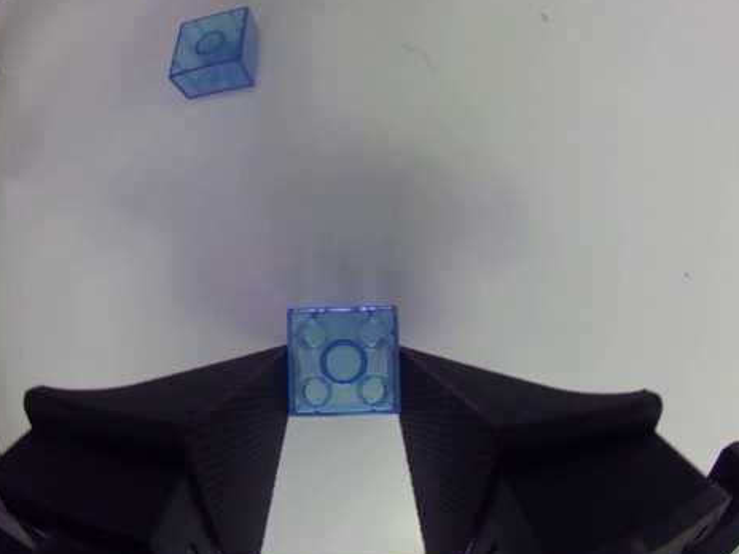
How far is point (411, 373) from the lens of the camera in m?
0.088

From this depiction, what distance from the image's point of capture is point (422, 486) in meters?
0.077

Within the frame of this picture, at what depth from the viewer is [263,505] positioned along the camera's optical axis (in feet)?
0.251

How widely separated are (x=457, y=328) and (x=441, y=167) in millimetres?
59

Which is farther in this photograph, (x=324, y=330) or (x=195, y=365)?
(x=195, y=365)

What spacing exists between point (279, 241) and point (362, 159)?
43mm

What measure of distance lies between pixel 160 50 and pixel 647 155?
0.808 feet

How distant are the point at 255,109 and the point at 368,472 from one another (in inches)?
5.88

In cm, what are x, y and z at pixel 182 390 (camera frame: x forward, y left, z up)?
(5.6, 3.3, -2.1)

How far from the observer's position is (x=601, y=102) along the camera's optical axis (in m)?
0.130

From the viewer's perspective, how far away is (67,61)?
13.6cm

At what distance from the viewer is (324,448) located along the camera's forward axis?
0.124 m

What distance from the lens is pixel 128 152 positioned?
131 millimetres

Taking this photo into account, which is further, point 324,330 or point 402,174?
point 402,174

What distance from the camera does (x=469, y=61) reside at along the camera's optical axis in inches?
5.17

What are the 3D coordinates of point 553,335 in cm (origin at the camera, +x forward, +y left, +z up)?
(12.5, -7.0, -2.3)

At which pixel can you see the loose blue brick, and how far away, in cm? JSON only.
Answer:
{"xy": [212, 53], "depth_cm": 11.2}

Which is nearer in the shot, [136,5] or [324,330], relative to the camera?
[324,330]
